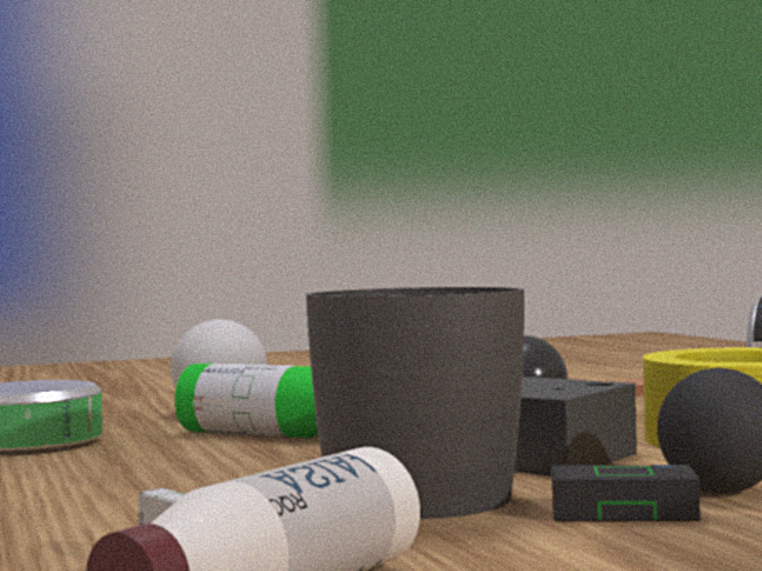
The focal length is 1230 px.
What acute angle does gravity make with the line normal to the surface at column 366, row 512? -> 75°
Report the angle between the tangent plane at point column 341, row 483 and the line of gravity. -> 48°
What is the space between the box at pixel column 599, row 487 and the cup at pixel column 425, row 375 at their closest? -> 1.8 cm
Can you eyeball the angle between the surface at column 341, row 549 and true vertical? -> 11°
